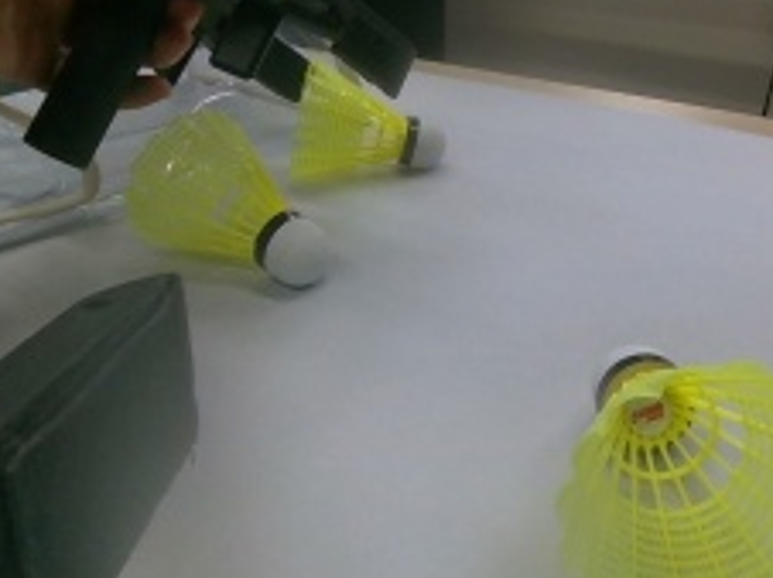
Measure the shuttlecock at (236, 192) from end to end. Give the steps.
True size ≈ 6.6 cm
Endpoints: (134, 161), (297, 212)
Size in the image = √((297 - 134)² + (212 - 161)²) = 171 px
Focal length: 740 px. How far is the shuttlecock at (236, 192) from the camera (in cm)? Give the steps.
Depth = focal length · true size / size in the image = 740 · 6.6 / 171 = 28.6 cm
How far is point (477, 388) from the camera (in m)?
0.236
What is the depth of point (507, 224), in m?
0.341
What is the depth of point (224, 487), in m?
0.201
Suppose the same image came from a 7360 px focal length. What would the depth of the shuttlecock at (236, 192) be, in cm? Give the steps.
Depth = focal length · true size / size in the image = 7360 · 6.6 / 171 = 284.1 cm
